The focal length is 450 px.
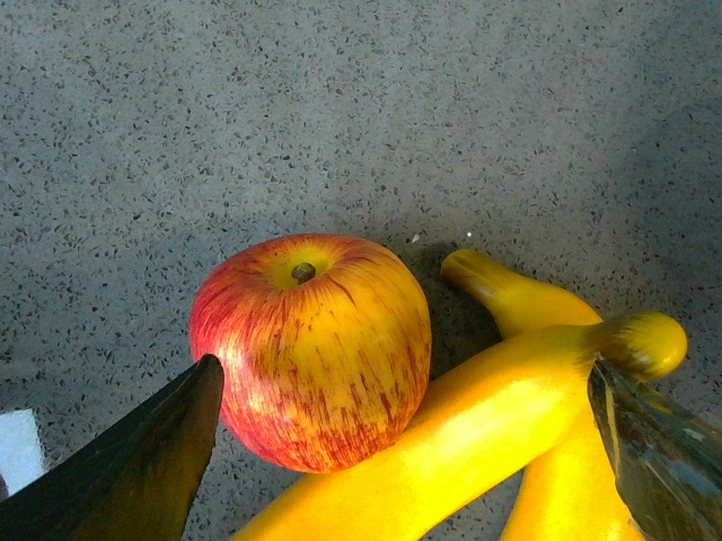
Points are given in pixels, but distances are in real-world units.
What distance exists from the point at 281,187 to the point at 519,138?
4.55 inches

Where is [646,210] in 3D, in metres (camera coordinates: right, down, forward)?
(0.136, -0.032, 0.212)

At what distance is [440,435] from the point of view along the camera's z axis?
14.4 cm

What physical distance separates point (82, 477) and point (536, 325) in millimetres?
145

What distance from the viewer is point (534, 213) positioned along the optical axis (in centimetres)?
20.7

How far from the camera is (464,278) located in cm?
18.5

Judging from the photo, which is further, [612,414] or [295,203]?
[295,203]

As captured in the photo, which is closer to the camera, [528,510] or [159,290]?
[528,510]

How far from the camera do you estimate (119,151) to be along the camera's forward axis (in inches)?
7.77

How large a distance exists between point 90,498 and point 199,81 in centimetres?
19.3

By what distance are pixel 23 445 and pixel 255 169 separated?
0.143 metres

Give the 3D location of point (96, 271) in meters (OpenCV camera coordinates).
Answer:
(-0.110, -0.002, 0.186)

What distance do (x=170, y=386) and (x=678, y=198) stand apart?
23.6 cm

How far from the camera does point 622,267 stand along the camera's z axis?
0.673 feet

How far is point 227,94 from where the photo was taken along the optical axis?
0.679ft

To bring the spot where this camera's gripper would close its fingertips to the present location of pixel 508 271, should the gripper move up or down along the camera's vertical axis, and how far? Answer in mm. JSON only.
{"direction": "up", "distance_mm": 24}

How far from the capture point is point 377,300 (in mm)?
121

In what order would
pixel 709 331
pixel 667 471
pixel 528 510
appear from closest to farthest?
pixel 667 471 → pixel 528 510 → pixel 709 331

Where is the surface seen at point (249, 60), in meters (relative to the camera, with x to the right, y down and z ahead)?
(-0.052, -0.102, 0.211)

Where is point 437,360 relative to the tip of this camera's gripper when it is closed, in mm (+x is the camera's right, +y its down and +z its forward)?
(24, 14, 90)

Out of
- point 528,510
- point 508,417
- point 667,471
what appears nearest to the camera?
point 667,471

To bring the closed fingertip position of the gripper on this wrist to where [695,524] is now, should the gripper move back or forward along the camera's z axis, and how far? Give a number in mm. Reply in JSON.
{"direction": "back", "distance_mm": 30}

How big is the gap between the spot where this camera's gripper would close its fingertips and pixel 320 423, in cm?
2.9

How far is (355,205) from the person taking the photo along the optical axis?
0.201 meters

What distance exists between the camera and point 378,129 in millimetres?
210

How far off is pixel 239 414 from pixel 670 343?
10.3 cm

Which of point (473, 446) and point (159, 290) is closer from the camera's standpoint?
point (473, 446)
